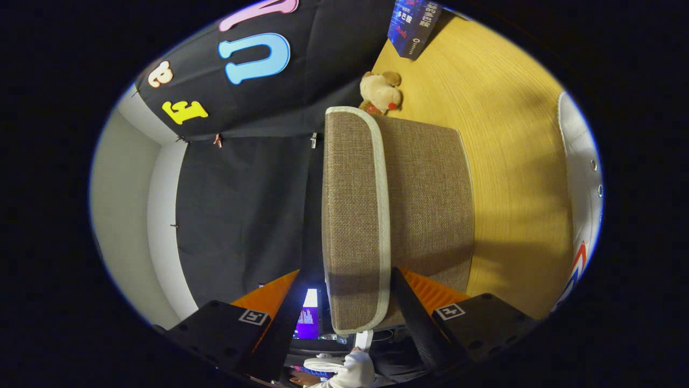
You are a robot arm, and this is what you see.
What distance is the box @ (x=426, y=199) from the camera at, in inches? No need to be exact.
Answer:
7 inches
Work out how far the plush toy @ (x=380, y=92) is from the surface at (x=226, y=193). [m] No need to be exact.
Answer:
1.02 metres
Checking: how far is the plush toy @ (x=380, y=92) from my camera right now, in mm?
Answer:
359 millimetres
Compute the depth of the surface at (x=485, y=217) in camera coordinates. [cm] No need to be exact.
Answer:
17 centimetres
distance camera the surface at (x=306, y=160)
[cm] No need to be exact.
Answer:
99 centimetres
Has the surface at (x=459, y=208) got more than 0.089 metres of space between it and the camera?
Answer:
Yes
